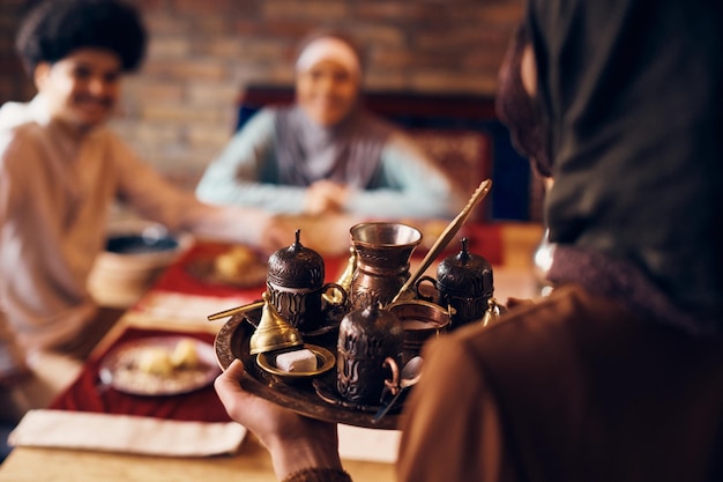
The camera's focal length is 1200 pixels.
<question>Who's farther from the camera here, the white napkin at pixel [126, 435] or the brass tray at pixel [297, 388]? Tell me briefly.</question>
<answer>It would be the white napkin.</answer>
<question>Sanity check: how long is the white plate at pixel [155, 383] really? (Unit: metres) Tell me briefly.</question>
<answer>Maybe 0.18 m.</answer>
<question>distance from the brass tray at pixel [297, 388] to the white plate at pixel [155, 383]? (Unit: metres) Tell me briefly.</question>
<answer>Just about 0.52 m.</answer>
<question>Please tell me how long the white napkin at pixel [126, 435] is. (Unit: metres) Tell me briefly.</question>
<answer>My estimate is 0.31 m.</answer>
